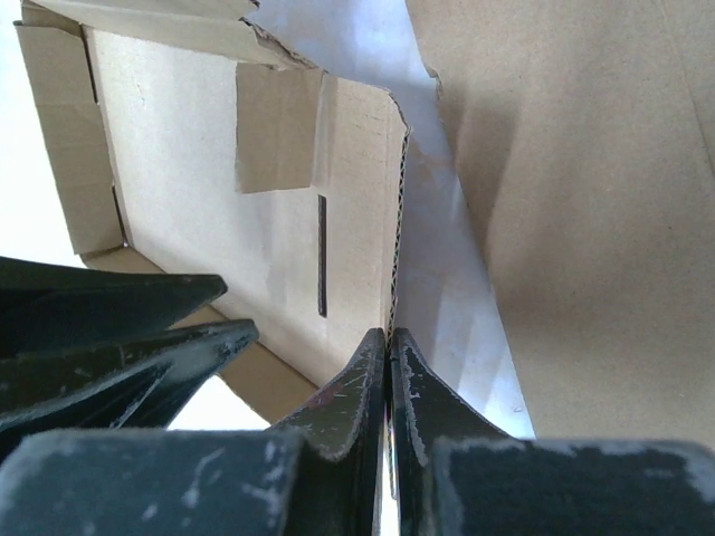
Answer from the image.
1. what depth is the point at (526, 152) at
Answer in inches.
The point at (526, 152) sits about 4.9 in away.
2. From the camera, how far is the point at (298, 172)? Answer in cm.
The point at (298, 172) sits about 16.7 cm away.
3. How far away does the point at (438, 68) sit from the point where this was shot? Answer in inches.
It's 5.5 in away.
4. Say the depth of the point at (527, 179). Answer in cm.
It's roughly 12.7 cm from the lens.
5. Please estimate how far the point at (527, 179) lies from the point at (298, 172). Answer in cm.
Just about 7.7 cm.
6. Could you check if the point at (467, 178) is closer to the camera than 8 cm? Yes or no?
no
